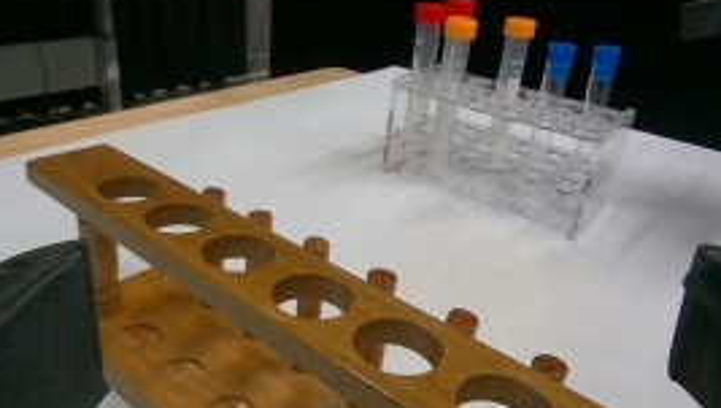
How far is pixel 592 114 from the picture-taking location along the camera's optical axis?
41.5cm

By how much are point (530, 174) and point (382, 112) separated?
0.233 meters

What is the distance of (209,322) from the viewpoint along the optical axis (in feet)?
0.833

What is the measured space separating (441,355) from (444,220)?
26.1 cm

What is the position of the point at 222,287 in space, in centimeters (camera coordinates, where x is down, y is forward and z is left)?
(2.3, 16.0, 3.8)

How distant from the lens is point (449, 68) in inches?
16.59

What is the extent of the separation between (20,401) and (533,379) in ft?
0.368

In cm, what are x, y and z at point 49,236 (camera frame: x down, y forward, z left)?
(1.9, 33.2, 18.1)

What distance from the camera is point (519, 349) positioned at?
11.26 inches

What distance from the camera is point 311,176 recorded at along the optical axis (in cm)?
44.8

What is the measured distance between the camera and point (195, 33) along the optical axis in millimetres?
2553

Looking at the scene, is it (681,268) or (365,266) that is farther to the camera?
(681,268)

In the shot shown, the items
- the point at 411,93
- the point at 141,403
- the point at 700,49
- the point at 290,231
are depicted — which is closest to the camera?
the point at 141,403

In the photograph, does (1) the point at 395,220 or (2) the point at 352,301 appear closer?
(2) the point at 352,301

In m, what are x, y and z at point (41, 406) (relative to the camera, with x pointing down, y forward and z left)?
(0.026, 0.072, 0.041)

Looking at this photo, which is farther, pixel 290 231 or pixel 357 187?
pixel 357 187

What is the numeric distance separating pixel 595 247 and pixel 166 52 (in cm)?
238.8

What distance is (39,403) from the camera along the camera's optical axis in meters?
0.072

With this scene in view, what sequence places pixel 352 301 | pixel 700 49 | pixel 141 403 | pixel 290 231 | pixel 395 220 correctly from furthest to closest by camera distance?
pixel 700 49, pixel 395 220, pixel 290 231, pixel 141 403, pixel 352 301

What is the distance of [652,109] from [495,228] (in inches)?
29.21

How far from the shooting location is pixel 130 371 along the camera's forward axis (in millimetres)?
222

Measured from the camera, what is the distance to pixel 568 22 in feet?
3.496

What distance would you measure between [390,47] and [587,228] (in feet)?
3.354
